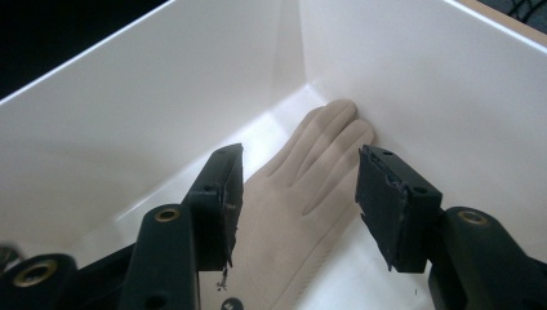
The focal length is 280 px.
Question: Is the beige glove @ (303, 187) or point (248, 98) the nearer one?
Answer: beige glove @ (303, 187)

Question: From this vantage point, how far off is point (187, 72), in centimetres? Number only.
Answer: 19.3

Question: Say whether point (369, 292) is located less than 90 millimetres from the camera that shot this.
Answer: no

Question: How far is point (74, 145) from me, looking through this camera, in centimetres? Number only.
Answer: 18.1

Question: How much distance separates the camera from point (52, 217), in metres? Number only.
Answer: 0.211

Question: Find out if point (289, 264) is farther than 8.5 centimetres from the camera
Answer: yes

